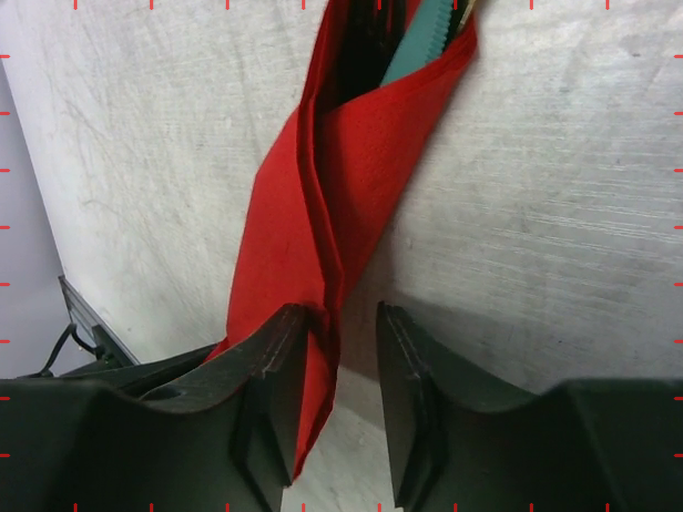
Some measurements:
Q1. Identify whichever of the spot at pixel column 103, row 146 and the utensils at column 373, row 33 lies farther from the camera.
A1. the spot at pixel column 103, row 146

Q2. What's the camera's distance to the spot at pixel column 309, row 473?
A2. about 9 inches

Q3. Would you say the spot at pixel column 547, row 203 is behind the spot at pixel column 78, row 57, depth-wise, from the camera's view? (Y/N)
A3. N

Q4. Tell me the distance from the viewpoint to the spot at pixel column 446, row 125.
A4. about 5 inches

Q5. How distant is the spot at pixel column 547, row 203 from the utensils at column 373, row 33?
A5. about 3 inches

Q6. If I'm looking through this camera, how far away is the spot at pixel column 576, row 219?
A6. about 4 inches

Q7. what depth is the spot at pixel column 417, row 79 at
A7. about 4 inches

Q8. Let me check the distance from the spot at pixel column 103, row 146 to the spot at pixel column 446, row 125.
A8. about 13 inches

